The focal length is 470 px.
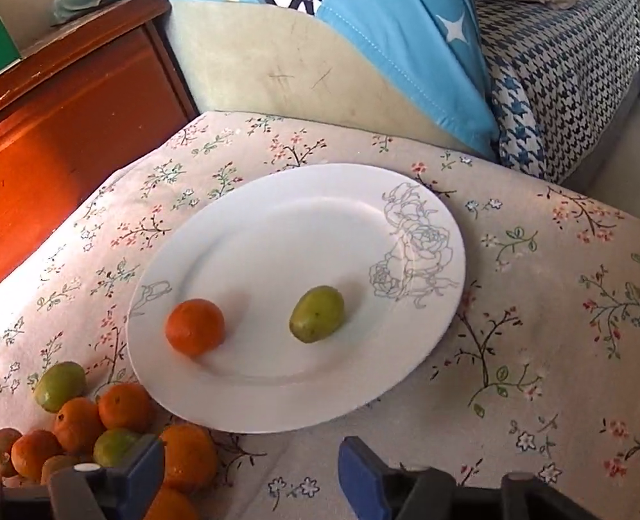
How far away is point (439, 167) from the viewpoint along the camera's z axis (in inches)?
12.69

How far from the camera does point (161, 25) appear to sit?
0.46 meters

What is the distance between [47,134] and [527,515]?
1.541ft

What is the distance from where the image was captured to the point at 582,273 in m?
0.24

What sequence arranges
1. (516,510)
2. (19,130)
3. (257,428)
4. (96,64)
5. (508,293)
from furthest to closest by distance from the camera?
(96,64)
(19,130)
(508,293)
(257,428)
(516,510)

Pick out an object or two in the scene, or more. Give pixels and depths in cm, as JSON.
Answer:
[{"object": "flowered tablecloth", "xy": [608, 352], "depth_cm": 20.1}, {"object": "white plate", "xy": [256, 397], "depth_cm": 22.0}]

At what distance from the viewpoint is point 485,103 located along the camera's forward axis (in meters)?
0.33

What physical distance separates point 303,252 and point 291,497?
152mm

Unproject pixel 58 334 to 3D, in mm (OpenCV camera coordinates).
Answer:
(-192, 51, 311)

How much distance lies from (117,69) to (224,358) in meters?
0.34

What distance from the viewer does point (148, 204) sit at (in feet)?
1.31

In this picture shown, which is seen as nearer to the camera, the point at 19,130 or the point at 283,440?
the point at 283,440

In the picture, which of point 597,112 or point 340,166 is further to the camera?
point 597,112

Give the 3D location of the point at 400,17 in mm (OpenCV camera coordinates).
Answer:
(58, -162, 287)

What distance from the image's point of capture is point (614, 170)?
2.632 feet

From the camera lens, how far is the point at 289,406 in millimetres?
211

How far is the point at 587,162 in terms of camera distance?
634mm

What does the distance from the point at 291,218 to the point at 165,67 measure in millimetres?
276
